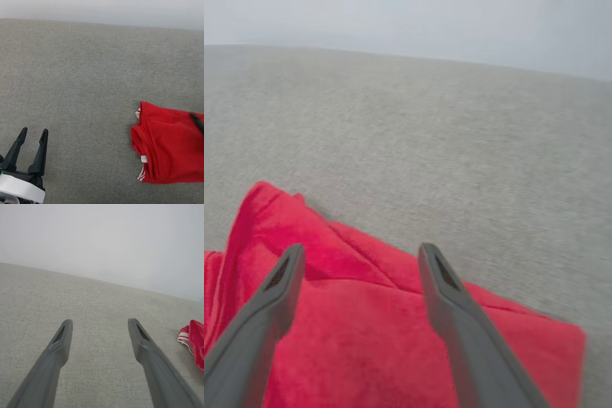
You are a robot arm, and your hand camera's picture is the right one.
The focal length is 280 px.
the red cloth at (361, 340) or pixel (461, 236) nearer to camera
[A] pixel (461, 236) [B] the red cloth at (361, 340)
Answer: B
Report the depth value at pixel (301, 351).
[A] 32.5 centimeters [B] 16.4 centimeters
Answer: B
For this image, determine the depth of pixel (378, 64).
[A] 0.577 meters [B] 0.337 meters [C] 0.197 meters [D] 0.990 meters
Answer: B
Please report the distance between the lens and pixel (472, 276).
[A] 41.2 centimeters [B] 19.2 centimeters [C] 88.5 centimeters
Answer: B
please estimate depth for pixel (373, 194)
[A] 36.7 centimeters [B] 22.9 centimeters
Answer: B
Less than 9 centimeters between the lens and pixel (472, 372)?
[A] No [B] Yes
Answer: B
